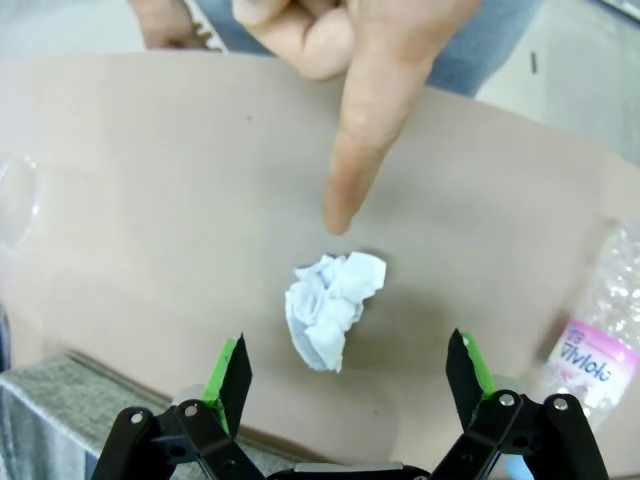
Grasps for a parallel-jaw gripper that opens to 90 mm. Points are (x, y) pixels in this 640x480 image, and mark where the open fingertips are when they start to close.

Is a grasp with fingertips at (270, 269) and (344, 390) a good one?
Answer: Yes

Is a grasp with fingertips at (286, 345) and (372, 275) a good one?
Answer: No

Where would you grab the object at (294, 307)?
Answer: [[273, 309], [385, 313]]

